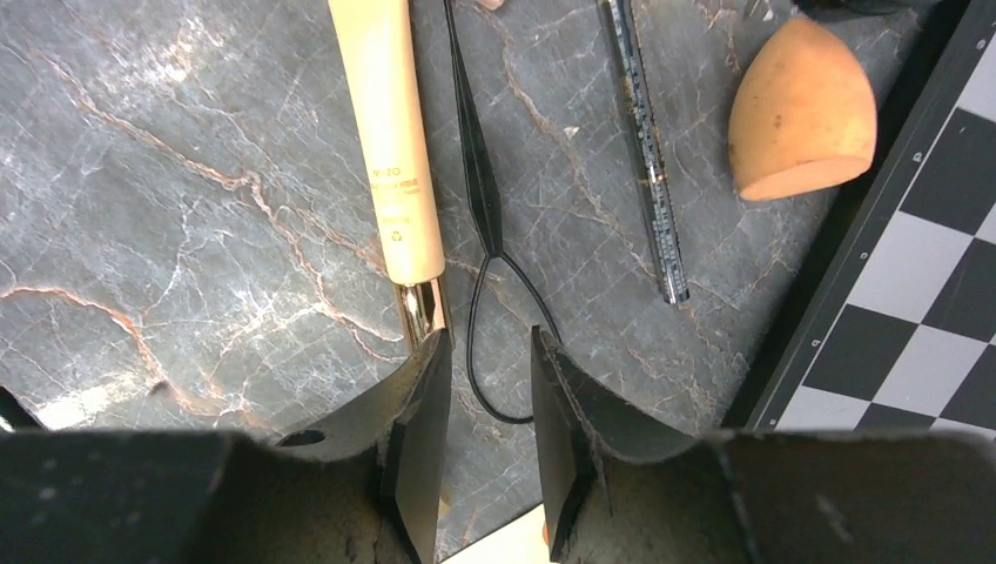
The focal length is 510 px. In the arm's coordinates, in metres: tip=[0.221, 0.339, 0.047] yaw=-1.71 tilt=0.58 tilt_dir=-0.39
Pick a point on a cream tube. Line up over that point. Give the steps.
Cream tube: pixel (419, 270)
Going straight down, the gripper lands at: (474, 297)
Gap right in the picture ~ -0.019 m
Gap up in the picture ~ 0.015 m
Picture right, in the arm's axes = (cos(yaw), sin(yaw)) = (cos(-1.71), sin(-1.71)) = (-0.139, -0.990)
Picture up, in the arm's axes = (-sin(yaw), cos(yaw)) = (0.990, -0.139)
Move = gap right * picture right + gap up * picture up = -0.019 * (-0.139, -0.990) + 0.015 * (0.990, -0.139) = (0.017, 0.017) m
Goal = tip + move = (0.221, 0.339) + (0.017, 0.017) = (0.238, 0.356) m
Distance to move = sqrt(0.017**2 + 0.017**2) = 0.024 m
Lined up to begin with (within 0.02 m)? 0.024 >= 0.02, so no
